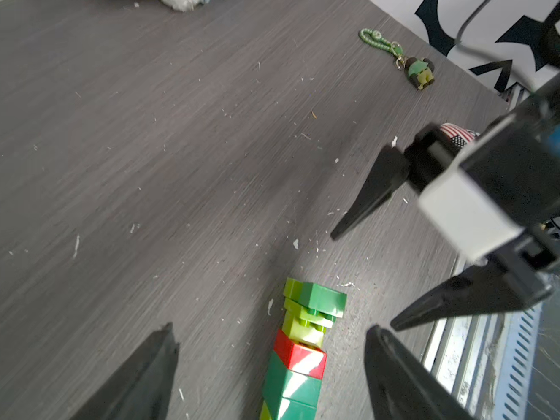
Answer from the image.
The camera is separated from the spot at (x=76, y=301) by 27.3 cm.
The z-distance from the camera to the spot at (x=149, y=14) is 41.4 cm.
Along the camera's viewing axis, the spot at (x=491, y=246) is 10.8 cm out.
From the camera's viewpoint, the closer of the spot at (x=458, y=114) and the spot at (x=244, y=90) is the spot at (x=244, y=90).
